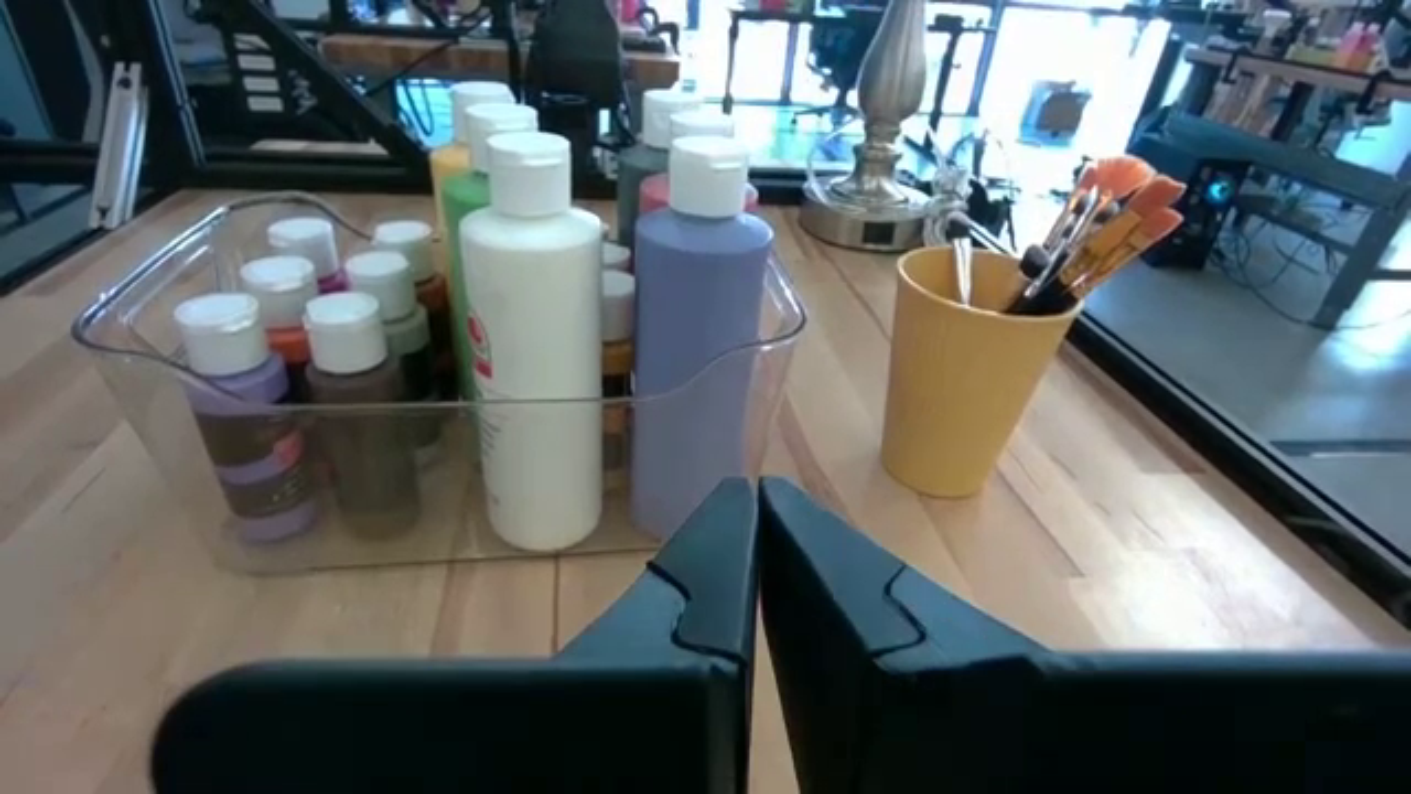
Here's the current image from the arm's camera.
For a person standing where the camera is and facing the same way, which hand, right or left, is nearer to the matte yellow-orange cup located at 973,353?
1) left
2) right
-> 2) right
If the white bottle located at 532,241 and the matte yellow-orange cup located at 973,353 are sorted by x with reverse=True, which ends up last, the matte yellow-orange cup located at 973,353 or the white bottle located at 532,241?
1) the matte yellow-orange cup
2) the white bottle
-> 2) the white bottle
